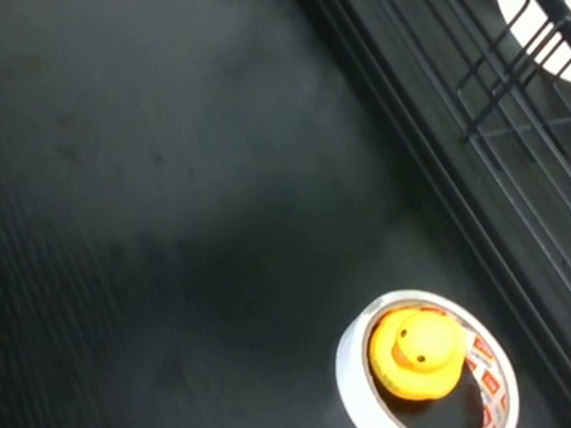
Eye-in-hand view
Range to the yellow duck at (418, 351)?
43.4 cm

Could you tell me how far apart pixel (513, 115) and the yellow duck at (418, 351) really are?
23.1 cm

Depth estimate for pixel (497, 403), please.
46.1 cm

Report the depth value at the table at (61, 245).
41.9 cm

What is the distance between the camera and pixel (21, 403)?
36.9 cm

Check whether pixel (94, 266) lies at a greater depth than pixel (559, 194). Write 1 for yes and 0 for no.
0

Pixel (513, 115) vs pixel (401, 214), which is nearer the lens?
pixel (401, 214)

